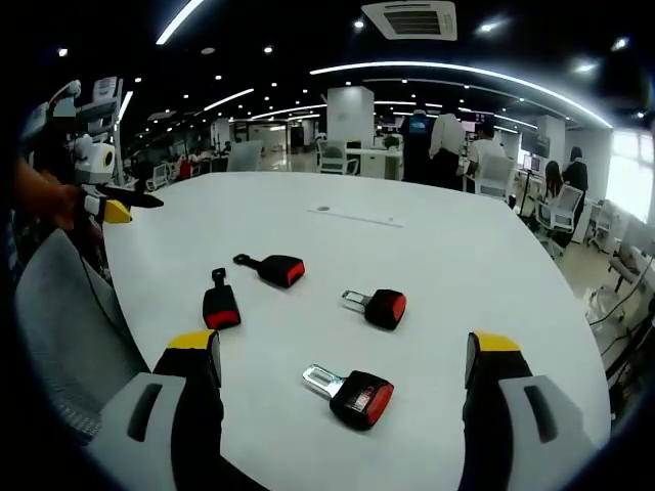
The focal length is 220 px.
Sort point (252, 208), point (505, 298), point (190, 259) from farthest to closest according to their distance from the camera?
point (252, 208)
point (190, 259)
point (505, 298)

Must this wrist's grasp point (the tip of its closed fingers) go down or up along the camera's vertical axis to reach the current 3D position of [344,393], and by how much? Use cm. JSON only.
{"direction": "down", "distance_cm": 7.9}

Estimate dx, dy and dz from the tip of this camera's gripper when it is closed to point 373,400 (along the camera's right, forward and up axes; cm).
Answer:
(3.0, 2.6, -8.1)

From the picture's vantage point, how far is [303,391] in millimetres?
183

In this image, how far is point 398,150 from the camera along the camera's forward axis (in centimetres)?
333.2

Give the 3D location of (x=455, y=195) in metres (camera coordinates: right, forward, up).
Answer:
(0.561, 0.873, 0.204)

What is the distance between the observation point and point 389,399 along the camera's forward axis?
0.521 ft

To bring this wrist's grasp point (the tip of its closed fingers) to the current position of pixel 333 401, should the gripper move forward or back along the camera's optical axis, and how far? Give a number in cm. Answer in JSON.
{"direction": "forward", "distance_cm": 3.2}

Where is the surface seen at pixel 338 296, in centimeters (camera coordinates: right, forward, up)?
(0.6, 32.3, -8.5)

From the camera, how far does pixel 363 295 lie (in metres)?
0.32

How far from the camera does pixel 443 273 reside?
1.194 ft

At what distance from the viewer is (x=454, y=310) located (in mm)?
279

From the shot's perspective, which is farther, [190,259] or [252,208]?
[252,208]

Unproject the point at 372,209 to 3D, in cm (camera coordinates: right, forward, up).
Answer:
(12.1, 68.4, 10.0)

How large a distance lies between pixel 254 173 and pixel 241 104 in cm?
655.7

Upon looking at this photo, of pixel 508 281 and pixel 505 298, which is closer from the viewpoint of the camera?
pixel 505 298

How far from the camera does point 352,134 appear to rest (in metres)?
5.20

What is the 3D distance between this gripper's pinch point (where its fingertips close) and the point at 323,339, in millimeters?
140

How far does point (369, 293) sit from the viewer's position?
1.074 feet

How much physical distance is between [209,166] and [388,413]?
6.14m

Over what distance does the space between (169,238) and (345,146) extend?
3049 mm

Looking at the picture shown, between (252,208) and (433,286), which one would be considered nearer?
(433,286)

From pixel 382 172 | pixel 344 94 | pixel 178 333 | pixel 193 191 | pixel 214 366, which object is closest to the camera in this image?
pixel 214 366

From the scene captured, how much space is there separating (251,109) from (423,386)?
797.5cm

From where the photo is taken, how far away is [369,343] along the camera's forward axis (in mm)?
242

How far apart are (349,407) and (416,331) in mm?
143

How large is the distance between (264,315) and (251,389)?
0.387 feet
